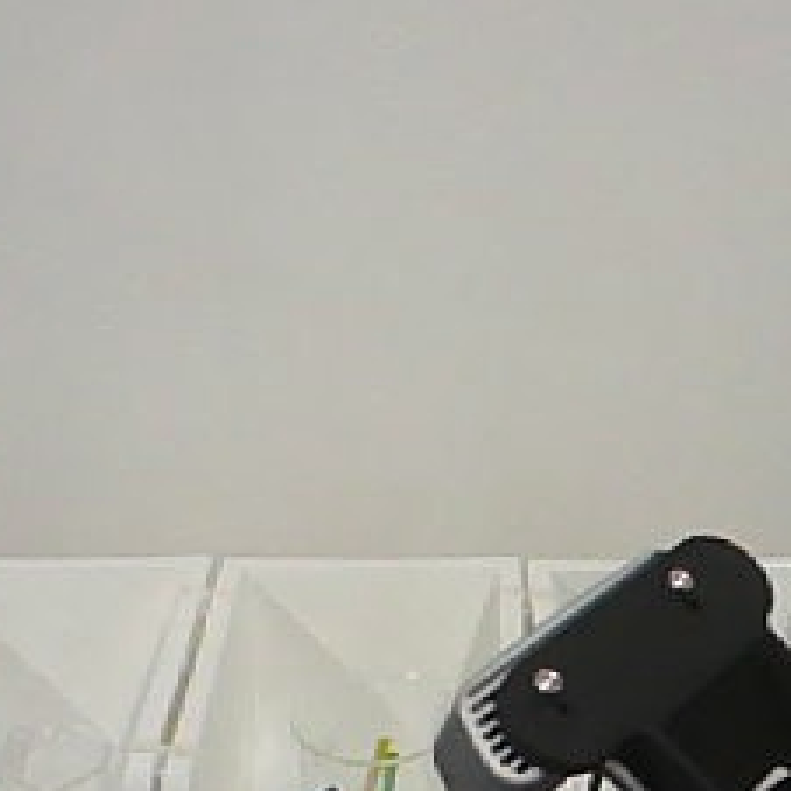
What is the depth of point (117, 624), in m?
0.89
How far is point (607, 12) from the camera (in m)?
0.83
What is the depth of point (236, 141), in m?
0.86
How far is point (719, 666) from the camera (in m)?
0.34
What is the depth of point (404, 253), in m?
0.89
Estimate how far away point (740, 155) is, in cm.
86.3
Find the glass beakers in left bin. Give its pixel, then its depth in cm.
(61, 754), 89.9 cm
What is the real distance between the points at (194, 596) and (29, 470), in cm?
13.5
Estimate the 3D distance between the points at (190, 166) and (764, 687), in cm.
59.3
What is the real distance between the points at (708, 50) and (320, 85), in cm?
19.1
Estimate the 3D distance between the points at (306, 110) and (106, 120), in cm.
9.8
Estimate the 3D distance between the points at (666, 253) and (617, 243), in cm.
2.6
